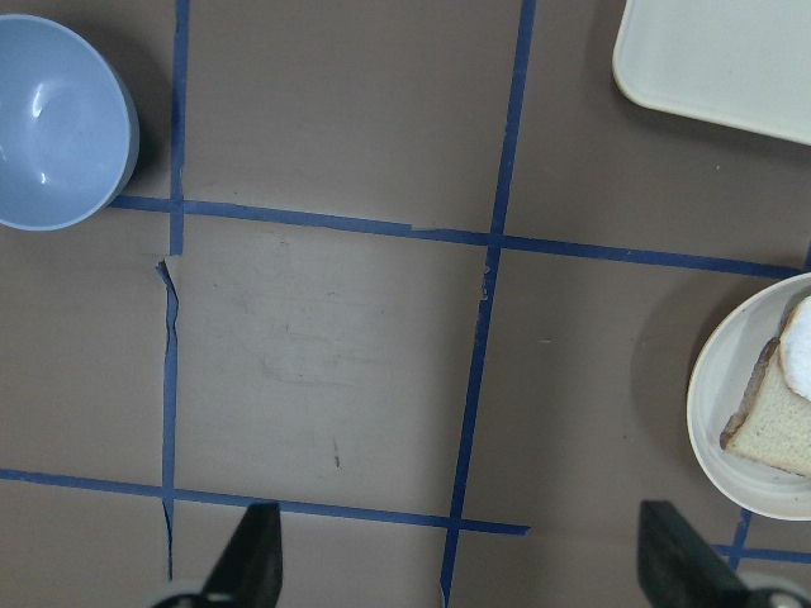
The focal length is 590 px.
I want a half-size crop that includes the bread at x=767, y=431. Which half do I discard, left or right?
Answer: left
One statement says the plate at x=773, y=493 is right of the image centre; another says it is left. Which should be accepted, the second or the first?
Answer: the first
